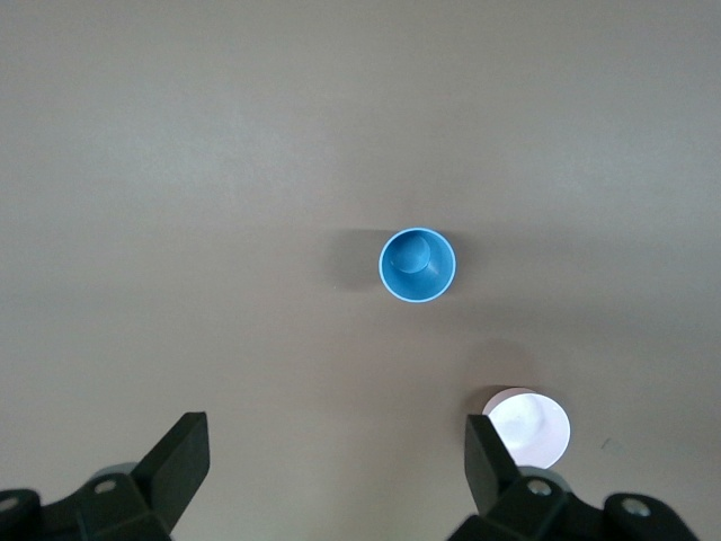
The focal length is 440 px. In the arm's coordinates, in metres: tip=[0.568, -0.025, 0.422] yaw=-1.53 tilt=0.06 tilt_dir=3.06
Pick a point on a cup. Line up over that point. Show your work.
Cup: at (417, 264)
Going straight down, the gripper lands at: (358, 276)
Gap right in the image ≈ 0.078 m
Gap up in the image ≈ 0.015 m
Image right, in the arm's axes = (cos(yaw), sin(yaw)) = (cos(-1.53), sin(-1.53)) = (0.041, -0.999)
Image up, in the arm's axes = (-sin(yaw), cos(yaw)) = (0.999, 0.041)
Move = gap right × image right + gap up × image up = 0.078 × (0.041, -0.999) + 0.015 × (0.999, 0.041) = (0.018, -0.077) m
Target = tip + move = (0.568, -0.025) + (0.018, -0.077) = (0.586, -0.102) m
Length of the move = √(0.018² + (-0.077)²) = 0.079 m
Lined up to begin with (within 0.02 m)? 0.079 ≥ 0.02, so no
